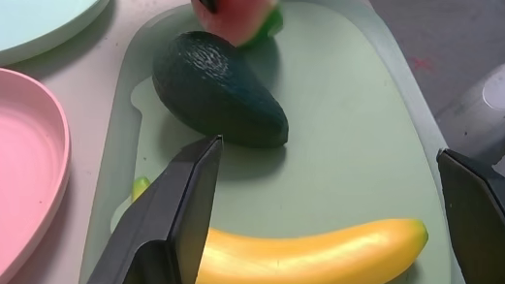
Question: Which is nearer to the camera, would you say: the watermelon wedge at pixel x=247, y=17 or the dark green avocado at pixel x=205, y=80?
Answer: the dark green avocado

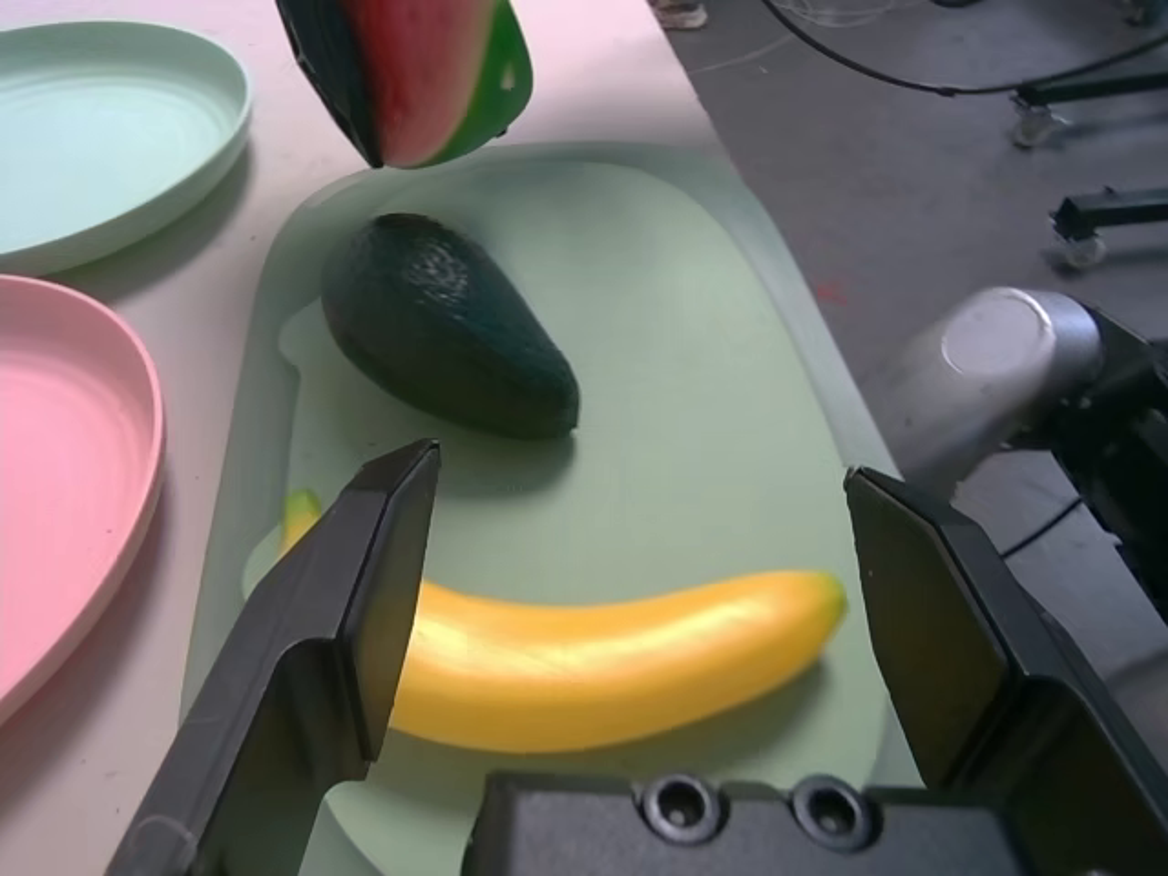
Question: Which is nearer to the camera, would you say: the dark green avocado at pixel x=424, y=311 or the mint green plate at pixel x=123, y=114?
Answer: the dark green avocado

